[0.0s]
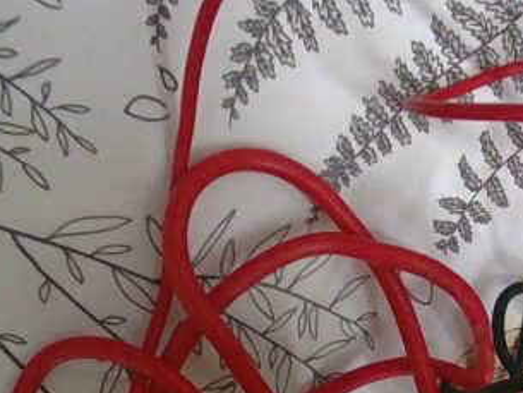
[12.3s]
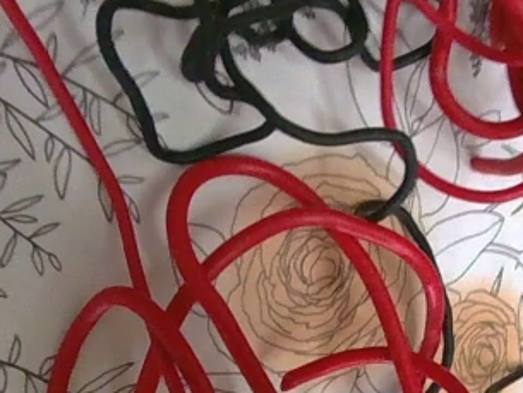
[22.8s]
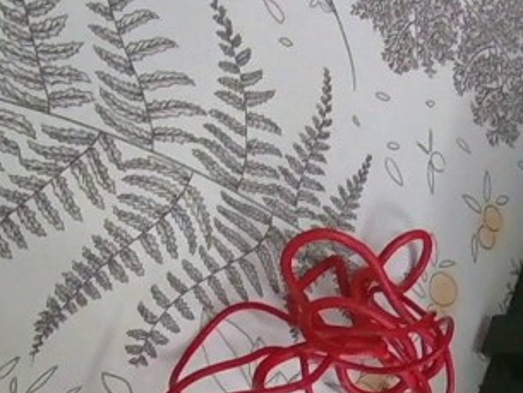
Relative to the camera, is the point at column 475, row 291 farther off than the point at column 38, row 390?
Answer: yes
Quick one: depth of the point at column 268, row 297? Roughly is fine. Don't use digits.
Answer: seventeen centimetres
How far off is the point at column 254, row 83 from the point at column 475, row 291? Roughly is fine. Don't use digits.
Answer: ten centimetres
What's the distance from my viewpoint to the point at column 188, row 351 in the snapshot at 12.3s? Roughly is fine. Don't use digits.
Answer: nine centimetres
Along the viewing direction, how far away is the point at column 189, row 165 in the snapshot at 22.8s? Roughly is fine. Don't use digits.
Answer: seventeen centimetres
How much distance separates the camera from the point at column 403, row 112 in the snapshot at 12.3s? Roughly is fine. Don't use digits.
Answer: eleven centimetres
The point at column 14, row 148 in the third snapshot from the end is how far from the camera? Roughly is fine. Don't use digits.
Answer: eight centimetres
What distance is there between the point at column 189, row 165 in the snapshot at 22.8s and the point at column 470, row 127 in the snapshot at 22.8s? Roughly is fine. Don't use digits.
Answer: eleven centimetres
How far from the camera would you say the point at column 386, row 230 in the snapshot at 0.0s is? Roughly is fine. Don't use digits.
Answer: ten centimetres
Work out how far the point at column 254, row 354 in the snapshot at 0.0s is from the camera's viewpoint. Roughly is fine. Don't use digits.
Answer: nine centimetres
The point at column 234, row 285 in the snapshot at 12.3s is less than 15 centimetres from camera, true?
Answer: yes
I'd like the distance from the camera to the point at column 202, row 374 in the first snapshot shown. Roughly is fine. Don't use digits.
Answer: nine centimetres
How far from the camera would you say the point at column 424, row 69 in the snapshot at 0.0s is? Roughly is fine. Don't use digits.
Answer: nine centimetres
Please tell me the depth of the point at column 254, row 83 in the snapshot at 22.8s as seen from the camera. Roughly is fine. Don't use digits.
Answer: eighteen centimetres
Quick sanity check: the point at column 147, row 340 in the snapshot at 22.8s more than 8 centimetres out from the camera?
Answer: yes
